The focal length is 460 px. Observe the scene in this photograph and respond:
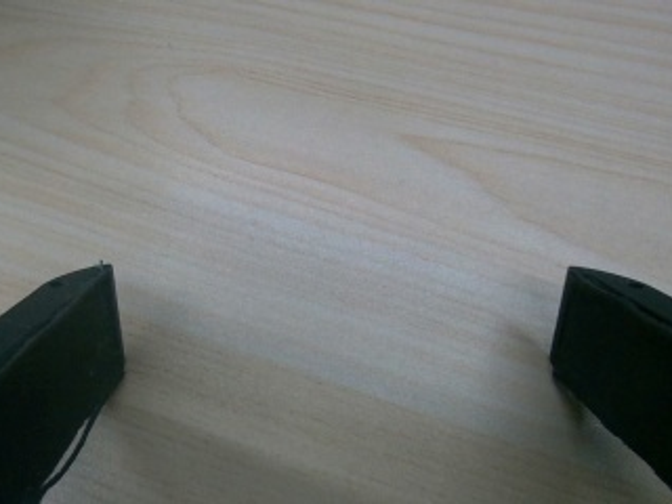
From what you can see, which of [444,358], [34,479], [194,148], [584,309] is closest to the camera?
[34,479]

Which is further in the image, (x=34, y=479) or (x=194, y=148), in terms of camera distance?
(x=194, y=148)

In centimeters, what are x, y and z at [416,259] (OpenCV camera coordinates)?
(1.9, 0.2, 11.2)

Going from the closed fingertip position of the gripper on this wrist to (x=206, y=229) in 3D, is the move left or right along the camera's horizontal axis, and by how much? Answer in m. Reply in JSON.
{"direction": "left", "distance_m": 0.031}

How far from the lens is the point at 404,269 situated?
0.110 m

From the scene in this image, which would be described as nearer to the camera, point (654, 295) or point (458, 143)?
point (654, 295)

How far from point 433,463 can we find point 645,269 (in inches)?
2.77

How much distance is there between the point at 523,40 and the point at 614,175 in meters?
0.054

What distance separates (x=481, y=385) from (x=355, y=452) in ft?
0.099

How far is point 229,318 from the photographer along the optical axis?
10.1 cm

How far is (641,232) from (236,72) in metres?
0.118

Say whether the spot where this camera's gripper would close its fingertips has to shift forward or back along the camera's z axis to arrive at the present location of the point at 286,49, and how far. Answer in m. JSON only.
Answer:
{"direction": "forward", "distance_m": 0.030}

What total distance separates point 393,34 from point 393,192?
0.202ft

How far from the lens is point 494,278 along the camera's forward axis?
4.38 inches

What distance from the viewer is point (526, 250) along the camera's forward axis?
11.5 cm

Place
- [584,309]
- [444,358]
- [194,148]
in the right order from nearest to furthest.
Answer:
[584,309] → [444,358] → [194,148]

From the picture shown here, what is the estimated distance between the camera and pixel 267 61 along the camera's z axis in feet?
0.457

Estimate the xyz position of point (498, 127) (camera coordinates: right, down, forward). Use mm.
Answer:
(46, -35, 133)

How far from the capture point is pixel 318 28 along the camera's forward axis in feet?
0.486

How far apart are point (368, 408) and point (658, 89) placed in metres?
0.131

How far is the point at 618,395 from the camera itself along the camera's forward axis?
0.248 ft

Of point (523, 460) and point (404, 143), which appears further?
point (404, 143)

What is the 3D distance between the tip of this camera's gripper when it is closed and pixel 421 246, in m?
0.023

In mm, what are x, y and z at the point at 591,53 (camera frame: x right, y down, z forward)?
(80, -63, 150)

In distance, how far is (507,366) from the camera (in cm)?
10.2

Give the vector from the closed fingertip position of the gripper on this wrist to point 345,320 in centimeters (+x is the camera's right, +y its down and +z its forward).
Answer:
(0.3, 0.9, -1.0)

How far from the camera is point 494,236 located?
11.6cm
